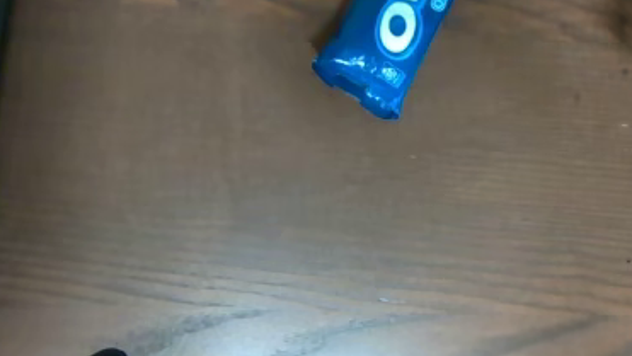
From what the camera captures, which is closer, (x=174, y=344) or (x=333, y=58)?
(x=333, y=58)

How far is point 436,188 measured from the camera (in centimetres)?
34.9

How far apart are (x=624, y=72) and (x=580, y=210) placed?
99 millimetres

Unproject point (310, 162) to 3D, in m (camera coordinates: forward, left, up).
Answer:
(0.349, 0.002, 0.009)

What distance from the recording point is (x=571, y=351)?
346 millimetres

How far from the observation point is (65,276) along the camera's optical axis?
1.145 feet

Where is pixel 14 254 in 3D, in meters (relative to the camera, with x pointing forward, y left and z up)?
(0.350, 0.175, -0.045)

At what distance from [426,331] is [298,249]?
9.7cm

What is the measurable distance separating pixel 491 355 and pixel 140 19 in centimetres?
30.3

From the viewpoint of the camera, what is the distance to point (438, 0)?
1.042ft

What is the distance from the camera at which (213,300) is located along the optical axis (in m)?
0.35

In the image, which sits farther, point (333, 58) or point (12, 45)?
point (12, 45)

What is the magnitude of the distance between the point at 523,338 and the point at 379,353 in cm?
9.6

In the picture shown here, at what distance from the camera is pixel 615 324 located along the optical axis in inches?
13.62

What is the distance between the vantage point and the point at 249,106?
13.79 inches

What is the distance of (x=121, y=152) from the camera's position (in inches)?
13.79

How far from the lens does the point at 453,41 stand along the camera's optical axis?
0.35m

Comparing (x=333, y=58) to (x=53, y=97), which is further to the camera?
(x=53, y=97)

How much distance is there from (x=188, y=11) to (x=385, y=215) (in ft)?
0.57

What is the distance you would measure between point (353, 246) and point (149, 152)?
0.14 m

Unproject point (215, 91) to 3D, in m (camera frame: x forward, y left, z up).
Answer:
(0.351, 0.060, 0.053)
